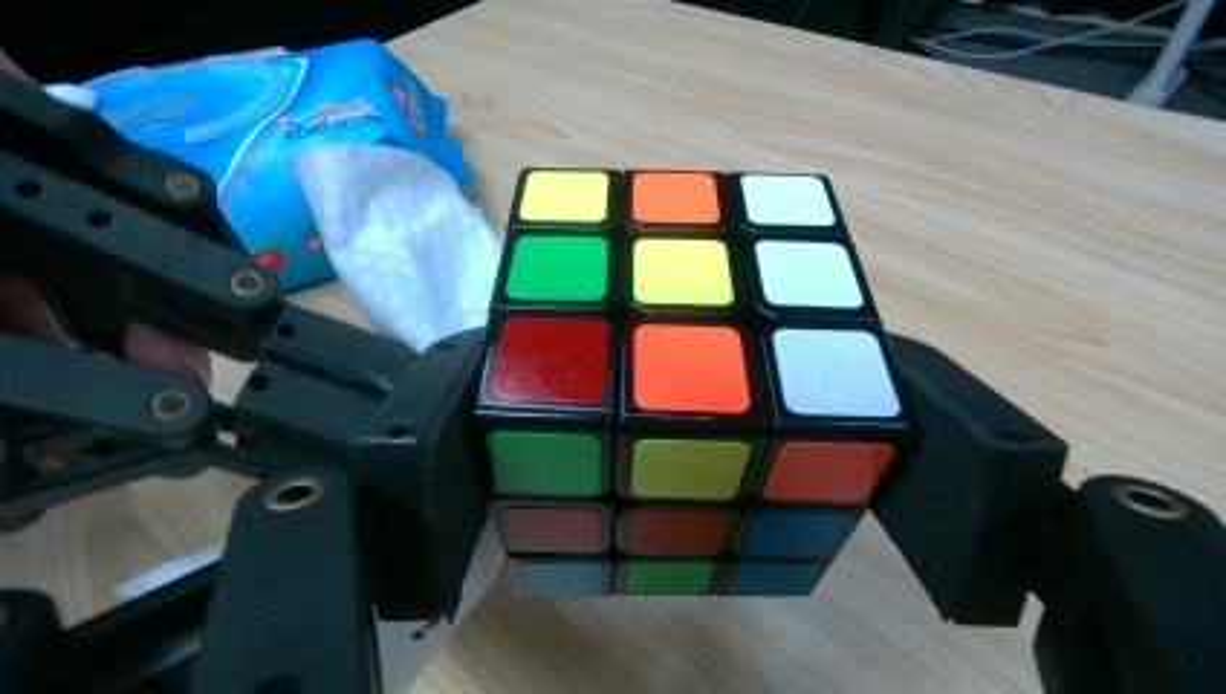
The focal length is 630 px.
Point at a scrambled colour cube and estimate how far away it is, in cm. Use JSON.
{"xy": [680, 391], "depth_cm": 7.0}
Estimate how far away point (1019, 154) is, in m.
0.312
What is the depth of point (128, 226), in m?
0.099
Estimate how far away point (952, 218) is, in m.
0.284
